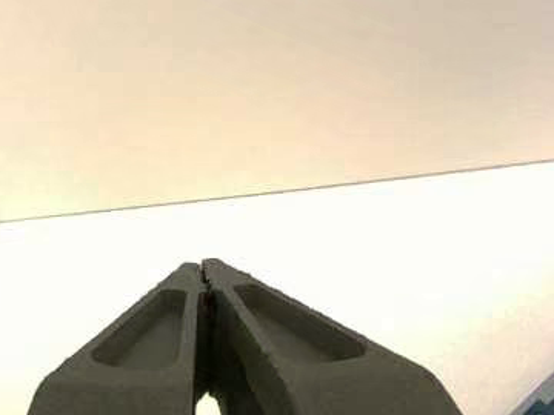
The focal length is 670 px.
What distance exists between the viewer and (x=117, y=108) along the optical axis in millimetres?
634

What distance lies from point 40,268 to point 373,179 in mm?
356

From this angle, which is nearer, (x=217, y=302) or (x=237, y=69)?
(x=217, y=302)

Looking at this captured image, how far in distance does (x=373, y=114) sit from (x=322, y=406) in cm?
61.7

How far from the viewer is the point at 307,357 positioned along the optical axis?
94 mm

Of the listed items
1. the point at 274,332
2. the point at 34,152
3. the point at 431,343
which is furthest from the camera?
the point at 34,152

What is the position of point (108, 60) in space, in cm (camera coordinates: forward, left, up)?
(60.1, 15.7, 13.7)

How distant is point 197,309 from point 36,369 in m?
0.482

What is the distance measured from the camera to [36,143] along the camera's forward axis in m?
0.646

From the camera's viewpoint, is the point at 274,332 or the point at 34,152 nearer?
the point at 274,332

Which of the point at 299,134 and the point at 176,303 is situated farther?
the point at 299,134

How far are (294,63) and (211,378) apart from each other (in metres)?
0.532

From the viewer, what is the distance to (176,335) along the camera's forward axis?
9.9 centimetres

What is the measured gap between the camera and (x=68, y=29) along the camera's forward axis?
0.576 m

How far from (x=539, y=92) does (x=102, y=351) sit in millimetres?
672

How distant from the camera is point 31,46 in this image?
58.0cm

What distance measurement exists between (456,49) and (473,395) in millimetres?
311

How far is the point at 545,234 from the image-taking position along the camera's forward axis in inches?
25.77

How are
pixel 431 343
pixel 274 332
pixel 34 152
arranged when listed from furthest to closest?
pixel 34 152 → pixel 431 343 → pixel 274 332

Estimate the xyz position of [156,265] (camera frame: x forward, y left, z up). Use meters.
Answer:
(0.632, 0.116, -0.055)

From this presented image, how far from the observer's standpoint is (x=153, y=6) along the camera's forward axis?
22.65 inches

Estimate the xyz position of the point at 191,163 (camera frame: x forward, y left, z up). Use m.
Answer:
(0.689, 0.090, 0.046)

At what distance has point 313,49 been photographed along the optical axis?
626 millimetres
